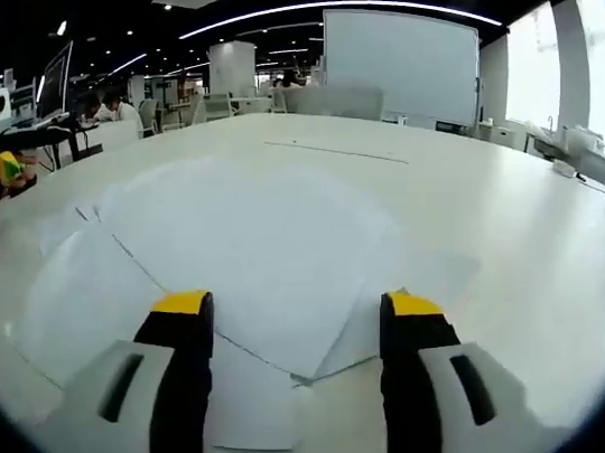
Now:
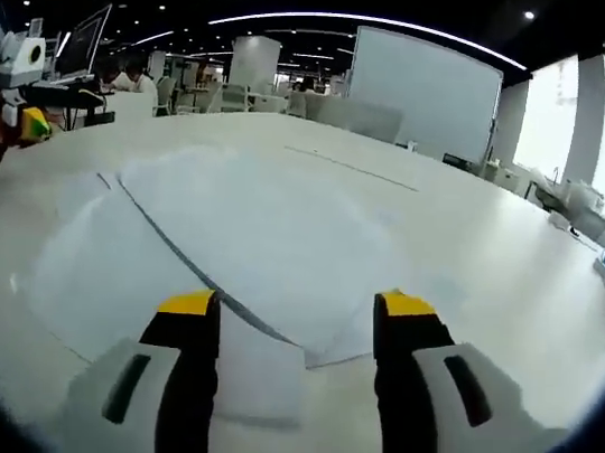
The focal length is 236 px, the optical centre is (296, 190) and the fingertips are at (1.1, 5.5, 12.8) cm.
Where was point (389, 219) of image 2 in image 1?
[383, 200]
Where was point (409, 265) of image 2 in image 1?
[410, 245]
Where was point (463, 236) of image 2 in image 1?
[464, 203]
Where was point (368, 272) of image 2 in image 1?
[363, 261]
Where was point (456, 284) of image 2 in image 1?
[463, 259]
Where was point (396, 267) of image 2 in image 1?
[396, 251]
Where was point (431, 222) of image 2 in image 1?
[427, 194]
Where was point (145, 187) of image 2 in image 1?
[120, 213]
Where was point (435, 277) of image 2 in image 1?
[440, 252]
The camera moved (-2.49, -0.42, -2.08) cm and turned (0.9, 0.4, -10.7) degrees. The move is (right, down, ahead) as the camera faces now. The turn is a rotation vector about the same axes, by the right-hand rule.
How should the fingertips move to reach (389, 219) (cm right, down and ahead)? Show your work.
Same point in image 1: (383, 200)
Lens distortion: too large to triangulate
Estimated depth ~ 27.5 cm
Right of the camera ~ 11.5 cm
Down from the camera ~ 3.7 cm
From the fingertips = (right, down, depth) - fingertips = (11.5, 3.7, 27.5) - (1.1, 5.5, 12.8) = (10.4, -1.8, 14.7) cm
Would closing now pinch that exact spot? no
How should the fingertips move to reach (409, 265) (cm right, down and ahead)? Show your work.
Same point in image 1: (410, 245)
Lens distortion: too large to triangulate
Estimated depth ~ 19.3 cm
Right of the camera ~ 10.5 cm
Down from the camera ~ 7.0 cm
From the fingertips = (right, down, depth) - fingertips = (10.5, 7.0, 19.3) - (1.1, 5.5, 12.8) = (9.4, 1.5, 6.5) cm
Would closing now pinch that exact spot? no
